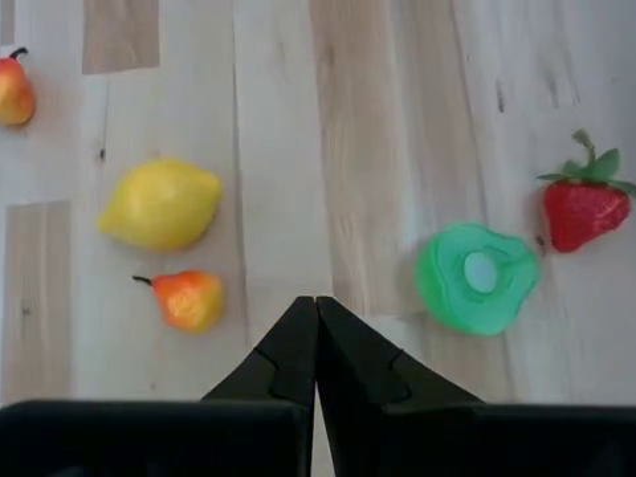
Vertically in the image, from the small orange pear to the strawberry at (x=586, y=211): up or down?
up
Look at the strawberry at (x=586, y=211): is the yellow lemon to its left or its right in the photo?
left
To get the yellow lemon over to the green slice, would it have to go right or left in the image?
right
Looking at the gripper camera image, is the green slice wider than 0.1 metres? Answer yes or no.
no
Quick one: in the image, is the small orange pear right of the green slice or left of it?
left
